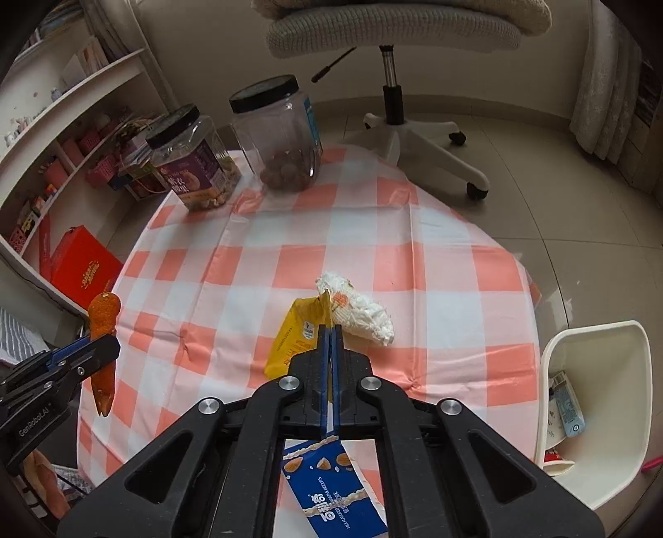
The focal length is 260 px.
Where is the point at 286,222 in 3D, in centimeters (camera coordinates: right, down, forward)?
(-5.9, -6.3, 32.6)

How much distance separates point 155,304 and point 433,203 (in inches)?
16.15

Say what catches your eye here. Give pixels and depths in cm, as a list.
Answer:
- blue almond-print wrapper (335, 484): 14.3 cm
- crumpled white tissue (360, 308): 21.3 cm

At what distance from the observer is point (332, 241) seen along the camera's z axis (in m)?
0.294

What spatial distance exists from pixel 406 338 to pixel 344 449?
110 millimetres

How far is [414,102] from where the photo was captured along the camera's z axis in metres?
0.930

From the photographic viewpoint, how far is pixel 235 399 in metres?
0.216

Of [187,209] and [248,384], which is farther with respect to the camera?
[187,209]

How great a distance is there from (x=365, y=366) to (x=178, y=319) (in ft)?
0.924

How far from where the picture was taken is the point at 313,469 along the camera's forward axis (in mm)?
154

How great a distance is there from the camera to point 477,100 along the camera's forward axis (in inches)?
32.71

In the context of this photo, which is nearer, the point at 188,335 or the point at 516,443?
the point at 516,443

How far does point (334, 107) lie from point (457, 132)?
57.8 cm

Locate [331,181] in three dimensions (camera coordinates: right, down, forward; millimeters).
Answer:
(0, -130, 356)

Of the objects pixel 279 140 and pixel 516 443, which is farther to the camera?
pixel 279 140

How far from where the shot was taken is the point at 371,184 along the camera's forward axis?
33.0 cm

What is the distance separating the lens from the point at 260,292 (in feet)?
0.914

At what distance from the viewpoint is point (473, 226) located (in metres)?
0.276
